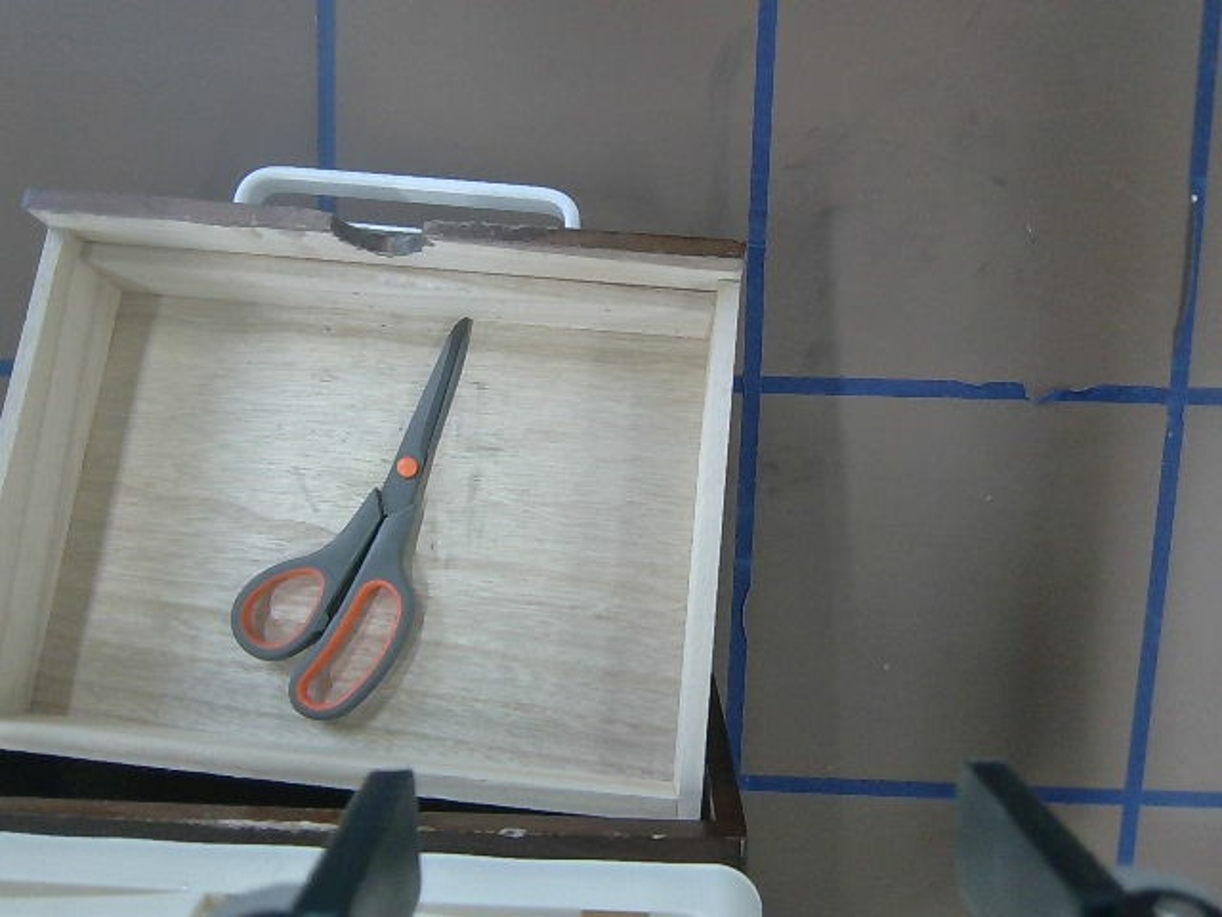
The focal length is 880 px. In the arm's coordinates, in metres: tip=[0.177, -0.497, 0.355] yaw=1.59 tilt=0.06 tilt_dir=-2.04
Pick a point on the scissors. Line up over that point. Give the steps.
Scissors: at (337, 602)
Spot straight below the gripper: (669, 544)
Error right in the image ≈ -0.155 m
Error up in the image ≈ -0.023 m
Image right, in the arm's axes = (cos(yaw), sin(yaw)) = (cos(1.59), sin(1.59)) = (-0.019, 1.000)
Image up, in the arm's axes = (-sin(yaw), cos(yaw)) = (-1.000, -0.019)
Move = error right * image right + error up * image up = -0.155 * (-0.019, 1.000) + (-0.023) * (-1.000, -0.019) = (0.026, -0.155) m
Target = tip + move = (0.177, -0.497) + (0.026, -0.155) = (0.203, -0.652) m
Length of the move = sqrt(0.026^2 + (-0.155)^2) = 0.157 m
Lined up already (within 0.02 m)? 0.157 >= 0.02, so no
